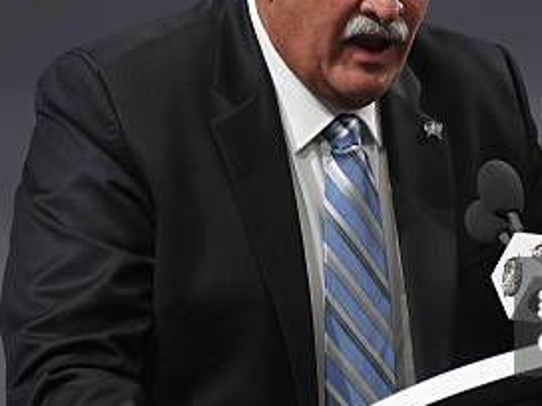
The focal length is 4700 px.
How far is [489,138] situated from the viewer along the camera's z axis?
6.33 metres

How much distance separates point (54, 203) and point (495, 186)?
687 mm

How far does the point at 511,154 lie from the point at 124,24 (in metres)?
2.25

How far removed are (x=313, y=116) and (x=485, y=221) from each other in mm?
880

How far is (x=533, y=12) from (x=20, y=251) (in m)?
3.14

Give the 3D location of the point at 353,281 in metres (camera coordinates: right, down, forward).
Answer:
(0.10, 0.09, 5.64)

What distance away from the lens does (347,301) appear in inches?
221

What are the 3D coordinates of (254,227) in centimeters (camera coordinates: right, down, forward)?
(-2, 3, 560)

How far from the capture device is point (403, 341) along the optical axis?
572 cm

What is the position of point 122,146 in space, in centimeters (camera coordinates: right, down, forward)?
(-18, -7, 565)

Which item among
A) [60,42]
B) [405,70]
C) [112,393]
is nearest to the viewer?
[112,393]

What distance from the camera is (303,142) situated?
19.3 feet

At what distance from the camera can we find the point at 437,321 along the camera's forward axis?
5748 mm

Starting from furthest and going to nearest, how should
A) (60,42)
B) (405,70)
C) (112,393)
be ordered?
(60,42), (405,70), (112,393)

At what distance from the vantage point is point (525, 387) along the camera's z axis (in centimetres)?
422

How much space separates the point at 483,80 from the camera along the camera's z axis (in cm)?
646

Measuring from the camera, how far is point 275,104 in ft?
19.3

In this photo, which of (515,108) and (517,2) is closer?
(515,108)

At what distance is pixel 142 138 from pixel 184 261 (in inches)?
8.2

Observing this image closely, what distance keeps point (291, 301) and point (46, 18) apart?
3009 millimetres

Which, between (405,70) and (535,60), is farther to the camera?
(535,60)

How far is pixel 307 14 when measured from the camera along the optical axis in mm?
5879
